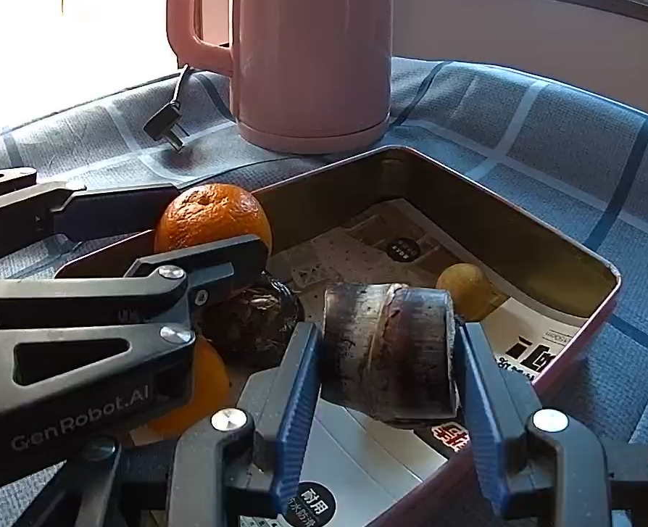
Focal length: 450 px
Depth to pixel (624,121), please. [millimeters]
280
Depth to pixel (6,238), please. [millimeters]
125
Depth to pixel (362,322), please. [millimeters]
112
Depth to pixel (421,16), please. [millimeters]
958
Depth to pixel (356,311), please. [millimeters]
114
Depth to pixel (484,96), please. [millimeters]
348
